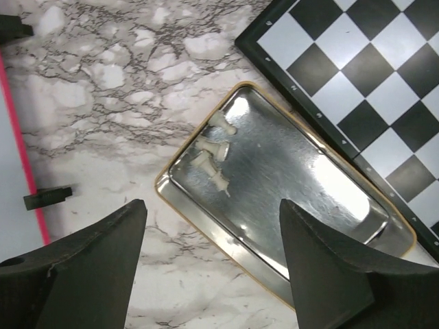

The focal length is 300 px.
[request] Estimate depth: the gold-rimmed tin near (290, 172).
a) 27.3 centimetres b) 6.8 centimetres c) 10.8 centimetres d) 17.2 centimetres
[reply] a
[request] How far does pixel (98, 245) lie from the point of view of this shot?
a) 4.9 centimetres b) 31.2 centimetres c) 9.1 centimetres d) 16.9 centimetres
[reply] c
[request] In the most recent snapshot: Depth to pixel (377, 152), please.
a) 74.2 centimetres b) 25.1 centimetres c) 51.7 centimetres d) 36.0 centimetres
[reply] b
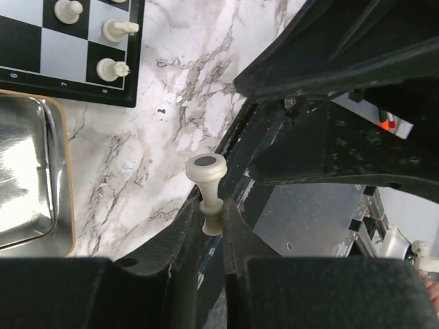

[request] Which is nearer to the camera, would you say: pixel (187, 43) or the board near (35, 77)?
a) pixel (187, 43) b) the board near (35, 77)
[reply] b
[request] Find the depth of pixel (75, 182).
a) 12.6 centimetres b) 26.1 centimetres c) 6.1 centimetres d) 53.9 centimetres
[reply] b
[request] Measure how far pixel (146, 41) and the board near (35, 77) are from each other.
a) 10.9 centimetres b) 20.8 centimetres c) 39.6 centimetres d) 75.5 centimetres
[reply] a
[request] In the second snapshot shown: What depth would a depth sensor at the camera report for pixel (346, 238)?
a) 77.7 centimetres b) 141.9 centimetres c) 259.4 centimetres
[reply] a
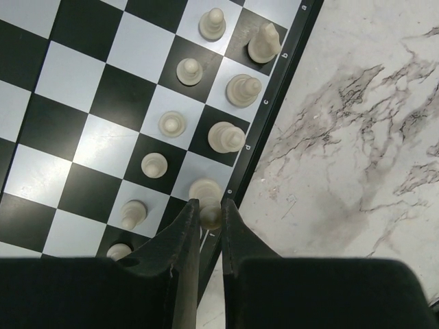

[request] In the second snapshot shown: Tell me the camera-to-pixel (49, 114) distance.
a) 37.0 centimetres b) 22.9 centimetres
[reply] b
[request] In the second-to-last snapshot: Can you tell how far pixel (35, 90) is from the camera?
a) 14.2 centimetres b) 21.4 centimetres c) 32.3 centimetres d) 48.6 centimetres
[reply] b
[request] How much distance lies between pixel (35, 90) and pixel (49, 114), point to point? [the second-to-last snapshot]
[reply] 2.0 centimetres.
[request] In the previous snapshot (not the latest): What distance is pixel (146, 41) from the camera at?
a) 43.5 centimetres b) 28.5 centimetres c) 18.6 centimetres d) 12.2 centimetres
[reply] b
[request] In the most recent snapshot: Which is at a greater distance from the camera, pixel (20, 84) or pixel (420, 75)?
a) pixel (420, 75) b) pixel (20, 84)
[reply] a
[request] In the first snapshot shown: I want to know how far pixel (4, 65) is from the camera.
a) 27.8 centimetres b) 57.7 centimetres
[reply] a
